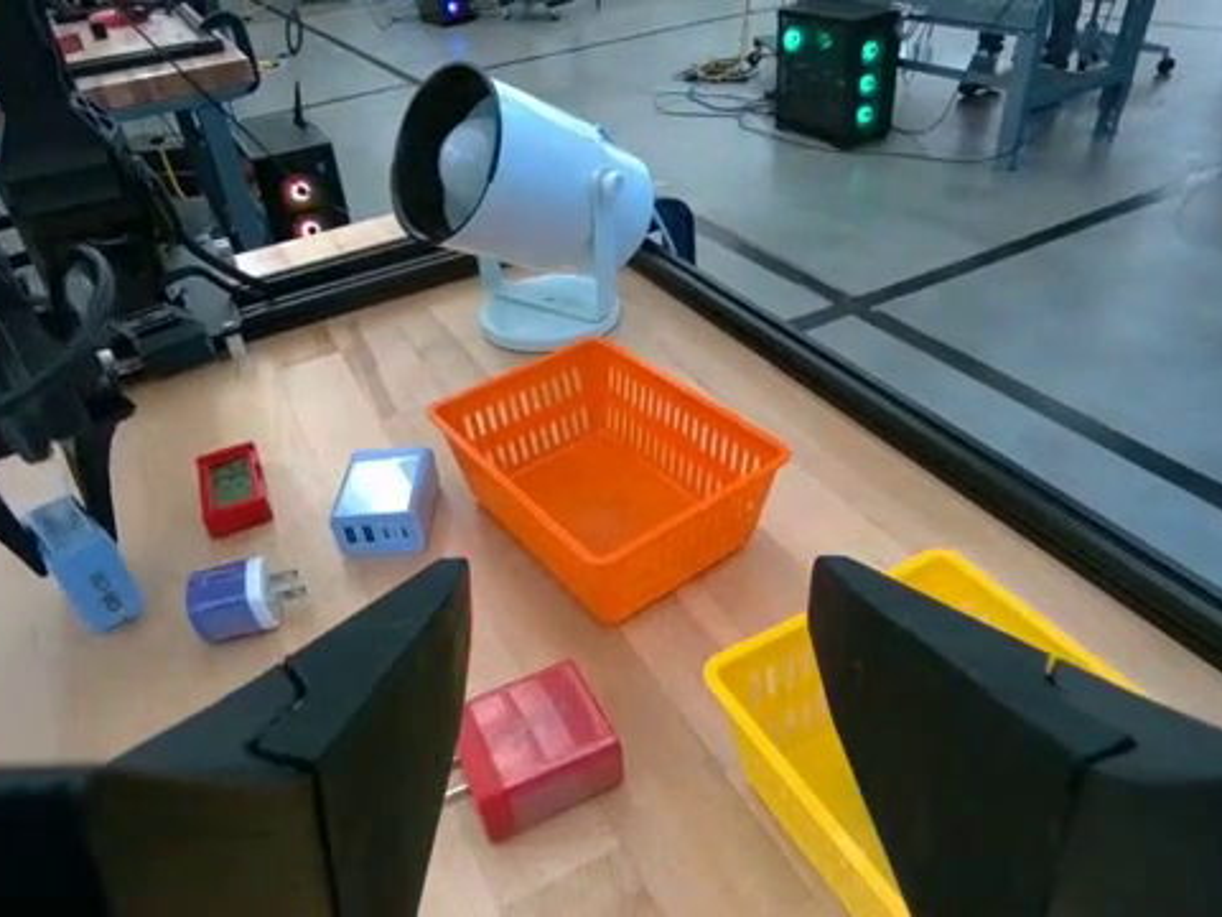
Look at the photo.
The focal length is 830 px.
1. Is it untrue that the red plug block near (538, 750) is not left of the blue block near (80, 551)?
A) yes
B) no
B
2. Does nudging the red plug block near (538, 750) toward the left edge of the picture mean closing in on the blue block near (80, 551) sideways?
A) no
B) yes
B
